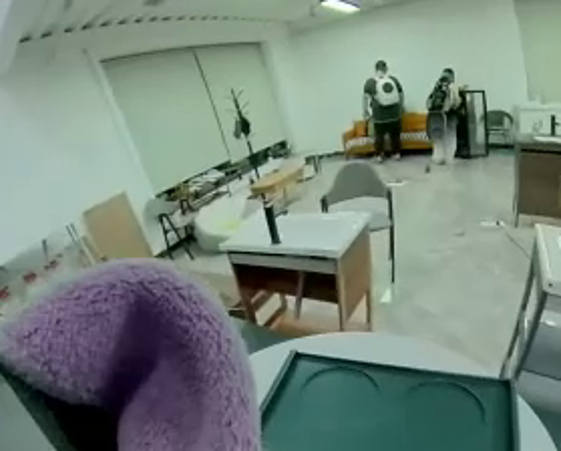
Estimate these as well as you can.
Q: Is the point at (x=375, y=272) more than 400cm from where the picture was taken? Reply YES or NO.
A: NO
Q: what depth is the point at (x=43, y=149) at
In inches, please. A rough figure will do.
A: 98in
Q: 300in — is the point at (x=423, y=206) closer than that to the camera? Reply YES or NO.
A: YES
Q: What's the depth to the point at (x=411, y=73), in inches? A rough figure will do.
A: 199in
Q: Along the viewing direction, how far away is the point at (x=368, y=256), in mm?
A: 1516mm
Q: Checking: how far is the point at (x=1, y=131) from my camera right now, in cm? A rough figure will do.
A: 214cm
